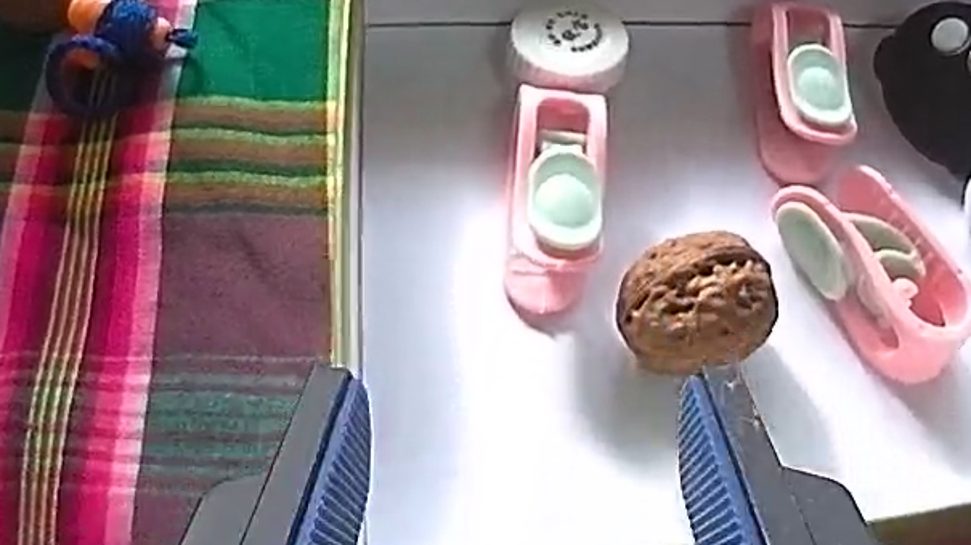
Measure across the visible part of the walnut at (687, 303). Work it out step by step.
True span ≈ 3.0 cm
Edges: (616, 324), (772, 279)
Span in pixels = √((772 − 616)² + (324 − 279)²) = 162 px
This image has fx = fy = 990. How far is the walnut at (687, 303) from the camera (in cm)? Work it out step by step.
Distance = focal length × true span / span in pixels = 990 × 3.0 / 162 = 18.3 cm
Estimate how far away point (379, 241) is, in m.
0.20
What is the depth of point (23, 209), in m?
0.20
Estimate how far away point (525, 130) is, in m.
0.20
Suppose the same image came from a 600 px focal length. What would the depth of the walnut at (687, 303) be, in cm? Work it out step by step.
Distance = focal length × true span / span in pixels = 600 × 3.0 / 162 = 11.1 cm
